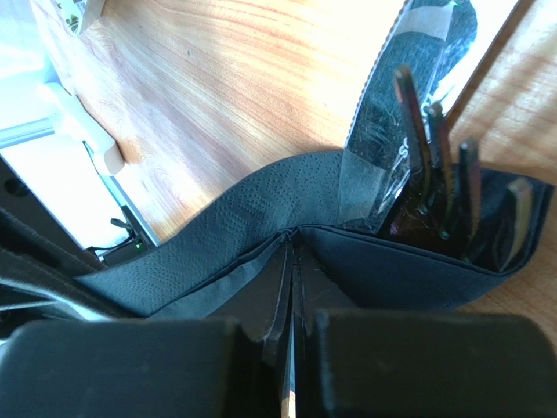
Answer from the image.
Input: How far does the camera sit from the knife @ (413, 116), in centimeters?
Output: 7.7 cm
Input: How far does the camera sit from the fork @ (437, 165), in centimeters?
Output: 7.8 cm
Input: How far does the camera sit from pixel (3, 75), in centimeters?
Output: 36.6 cm
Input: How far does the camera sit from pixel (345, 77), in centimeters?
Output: 9.0 cm
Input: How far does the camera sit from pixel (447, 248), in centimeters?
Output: 8.6 cm
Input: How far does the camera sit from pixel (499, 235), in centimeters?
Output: 7.2 cm
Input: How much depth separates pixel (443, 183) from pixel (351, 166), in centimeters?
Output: 2.3 cm
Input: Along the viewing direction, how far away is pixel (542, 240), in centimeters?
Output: 6.7 cm
